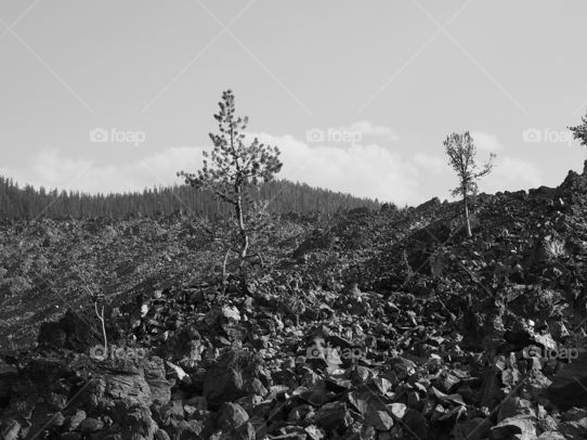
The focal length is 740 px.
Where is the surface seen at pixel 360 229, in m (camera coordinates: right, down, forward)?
(4.67, 0.65, 51.96)

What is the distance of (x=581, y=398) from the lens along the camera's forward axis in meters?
16.3

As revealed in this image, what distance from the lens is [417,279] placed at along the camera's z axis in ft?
99.7

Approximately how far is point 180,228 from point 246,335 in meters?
53.0

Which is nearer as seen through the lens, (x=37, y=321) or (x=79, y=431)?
(x=79, y=431)

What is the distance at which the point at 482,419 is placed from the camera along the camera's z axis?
15401 mm

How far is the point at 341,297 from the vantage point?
91.9ft

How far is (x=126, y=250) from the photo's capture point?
66.7 m

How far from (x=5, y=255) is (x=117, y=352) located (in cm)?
5334

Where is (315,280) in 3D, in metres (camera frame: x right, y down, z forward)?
(0.95, 2.57, 31.79)

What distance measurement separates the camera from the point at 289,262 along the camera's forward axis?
4437 centimetres

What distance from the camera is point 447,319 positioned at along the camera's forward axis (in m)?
25.3

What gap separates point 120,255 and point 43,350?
1737 inches

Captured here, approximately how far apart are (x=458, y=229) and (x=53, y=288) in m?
32.5

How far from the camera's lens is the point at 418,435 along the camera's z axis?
1592 cm

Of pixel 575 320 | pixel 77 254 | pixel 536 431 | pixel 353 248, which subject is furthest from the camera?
pixel 77 254

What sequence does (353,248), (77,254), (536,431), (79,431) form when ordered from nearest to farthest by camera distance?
(536,431)
(79,431)
(353,248)
(77,254)

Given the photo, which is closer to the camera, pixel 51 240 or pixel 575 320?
pixel 575 320

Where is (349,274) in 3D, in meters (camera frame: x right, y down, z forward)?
(2.65, 2.60, 35.26)

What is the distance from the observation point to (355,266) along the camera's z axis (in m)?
38.0

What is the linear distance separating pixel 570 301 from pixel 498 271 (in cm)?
493

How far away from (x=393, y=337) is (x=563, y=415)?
28.7 feet

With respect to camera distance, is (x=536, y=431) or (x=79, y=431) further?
(x=79, y=431)
